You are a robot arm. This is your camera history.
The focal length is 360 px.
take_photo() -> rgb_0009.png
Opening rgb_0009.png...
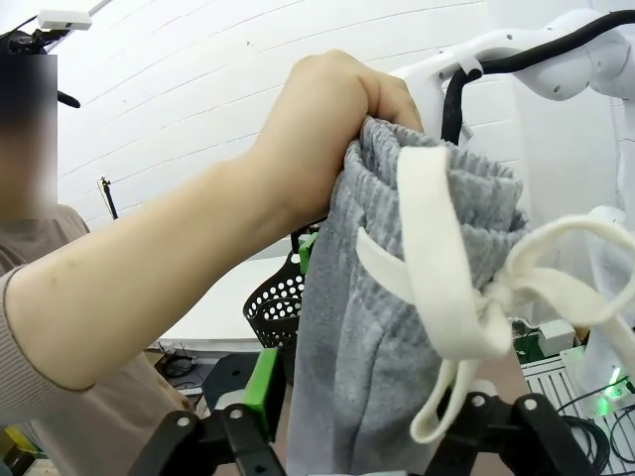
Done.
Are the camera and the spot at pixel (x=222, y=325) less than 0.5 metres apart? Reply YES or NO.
NO
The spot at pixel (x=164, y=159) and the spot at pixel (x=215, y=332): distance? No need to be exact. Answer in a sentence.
The distance is about 1.3 metres.
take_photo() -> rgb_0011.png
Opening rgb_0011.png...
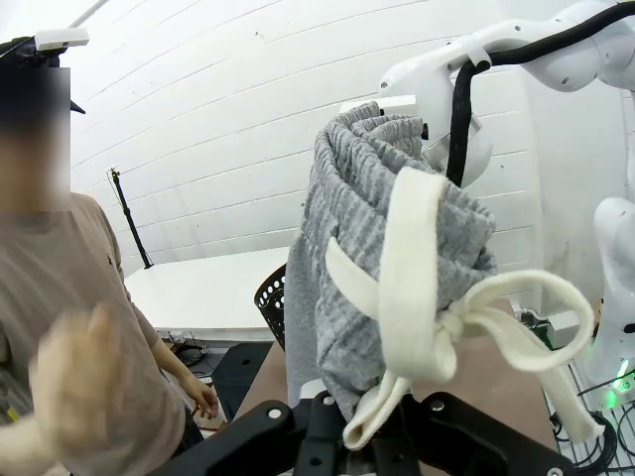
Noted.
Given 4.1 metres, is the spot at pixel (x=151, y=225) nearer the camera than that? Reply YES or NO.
YES
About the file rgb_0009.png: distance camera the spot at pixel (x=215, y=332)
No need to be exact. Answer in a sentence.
It's roughly 1.0 metres from the lens.
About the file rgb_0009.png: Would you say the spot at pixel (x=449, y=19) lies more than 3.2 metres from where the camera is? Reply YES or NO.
NO
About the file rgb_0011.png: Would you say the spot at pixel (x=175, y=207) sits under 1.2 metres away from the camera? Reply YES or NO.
NO
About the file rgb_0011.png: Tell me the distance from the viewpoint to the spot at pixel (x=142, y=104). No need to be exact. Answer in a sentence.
It's about 1.8 metres away.
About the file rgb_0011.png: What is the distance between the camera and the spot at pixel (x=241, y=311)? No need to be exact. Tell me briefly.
Estimated at 1.1 metres.
